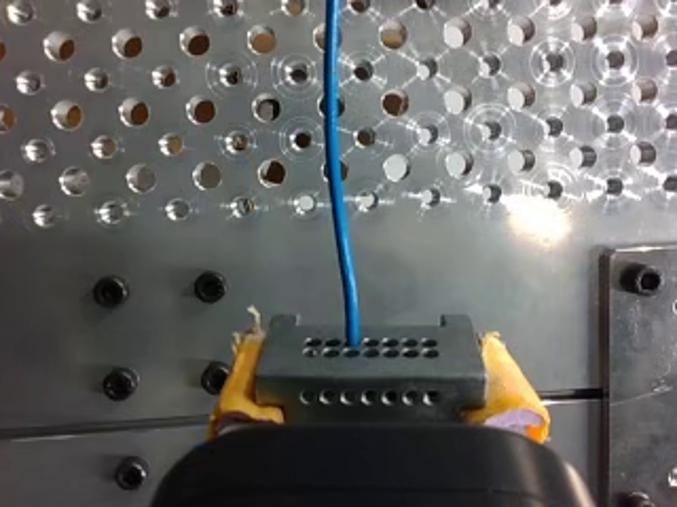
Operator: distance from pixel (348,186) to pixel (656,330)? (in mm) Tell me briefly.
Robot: Best guess: 113 mm.
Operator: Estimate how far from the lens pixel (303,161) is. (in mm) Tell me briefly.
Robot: Estimated at 202 mm.
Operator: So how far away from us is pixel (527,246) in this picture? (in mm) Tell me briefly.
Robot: Estimated at 208 mm.
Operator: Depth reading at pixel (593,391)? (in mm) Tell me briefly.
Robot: Close to 216 mm.
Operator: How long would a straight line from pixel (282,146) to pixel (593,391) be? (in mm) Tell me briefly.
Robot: About 134 mm.
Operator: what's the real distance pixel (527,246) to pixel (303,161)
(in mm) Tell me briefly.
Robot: Looks like 78 mm.
